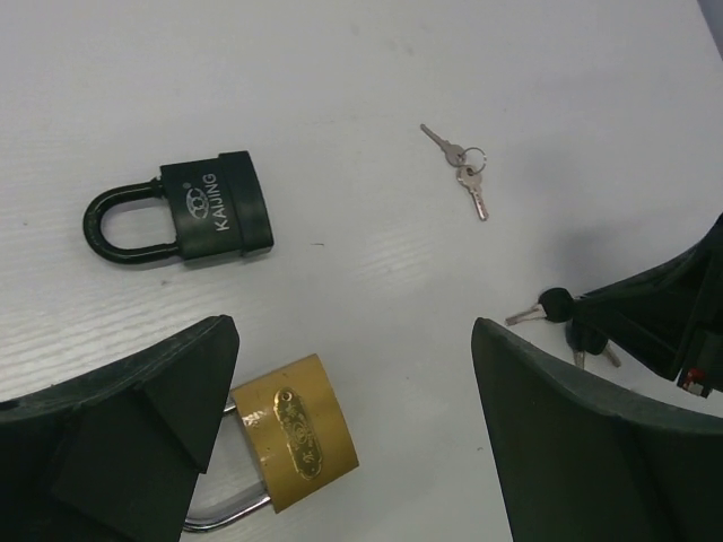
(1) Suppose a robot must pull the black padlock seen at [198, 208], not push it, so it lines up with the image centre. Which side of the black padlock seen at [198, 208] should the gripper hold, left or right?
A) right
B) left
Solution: A) right
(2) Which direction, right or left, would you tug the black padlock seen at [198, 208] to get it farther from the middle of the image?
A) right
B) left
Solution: B) left
